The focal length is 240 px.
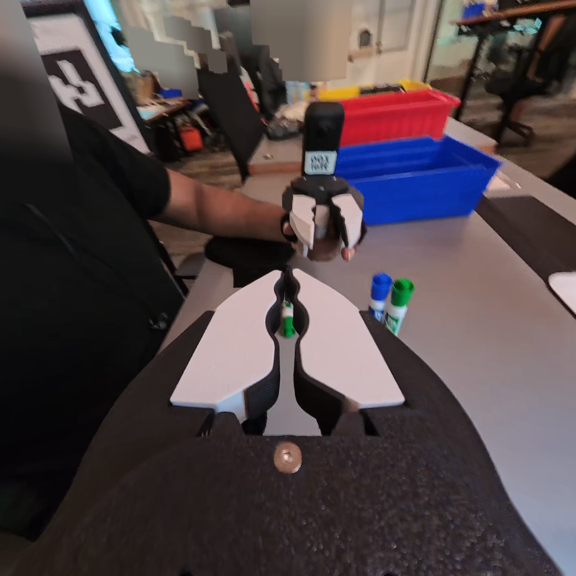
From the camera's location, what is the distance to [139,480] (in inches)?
1.82

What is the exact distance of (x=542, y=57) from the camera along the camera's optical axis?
7.636 feet

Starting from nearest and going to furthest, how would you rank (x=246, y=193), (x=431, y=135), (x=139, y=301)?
(x=139, y=301) → (x=246, y=193) → (x=431, y=135)

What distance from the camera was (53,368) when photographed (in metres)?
0.25

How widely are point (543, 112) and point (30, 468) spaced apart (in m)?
5.84

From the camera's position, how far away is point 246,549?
0.127 feet

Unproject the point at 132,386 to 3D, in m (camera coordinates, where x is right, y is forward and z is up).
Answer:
(-0.043, 0.068, -0.028)

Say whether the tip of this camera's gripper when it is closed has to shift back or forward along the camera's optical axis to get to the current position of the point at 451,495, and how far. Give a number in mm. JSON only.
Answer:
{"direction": "back", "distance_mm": 100}

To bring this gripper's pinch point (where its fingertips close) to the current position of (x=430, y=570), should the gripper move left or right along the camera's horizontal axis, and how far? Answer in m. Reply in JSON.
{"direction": "right", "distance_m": 0.022}

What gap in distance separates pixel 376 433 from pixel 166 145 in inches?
185.01

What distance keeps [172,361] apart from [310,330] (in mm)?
46

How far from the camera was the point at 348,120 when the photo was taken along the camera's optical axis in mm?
756

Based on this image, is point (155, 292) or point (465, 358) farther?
point (155, 292)

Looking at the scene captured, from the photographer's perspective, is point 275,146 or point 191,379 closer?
point 191,379

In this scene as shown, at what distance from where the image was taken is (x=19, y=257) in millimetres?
232

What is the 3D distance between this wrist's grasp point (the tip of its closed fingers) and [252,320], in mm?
58

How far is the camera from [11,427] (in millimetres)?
234

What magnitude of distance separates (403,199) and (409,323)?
26.3 centimetres

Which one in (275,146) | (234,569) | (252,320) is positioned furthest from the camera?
(275,146)

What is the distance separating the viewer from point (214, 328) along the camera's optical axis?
0.09m

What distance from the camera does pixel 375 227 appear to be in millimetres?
506

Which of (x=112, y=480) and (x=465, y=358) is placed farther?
(x=465, y=358)

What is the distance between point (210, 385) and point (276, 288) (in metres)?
0.05

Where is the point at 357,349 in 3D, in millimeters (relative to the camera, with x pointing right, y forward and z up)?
(23, 79, -20)

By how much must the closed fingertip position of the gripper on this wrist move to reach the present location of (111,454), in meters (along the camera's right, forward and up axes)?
(-0.039, -0.091, -0.045)

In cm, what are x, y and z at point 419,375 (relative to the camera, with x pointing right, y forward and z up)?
(3.9, 7.1, -2.6)

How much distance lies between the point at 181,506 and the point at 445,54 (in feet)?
22.87
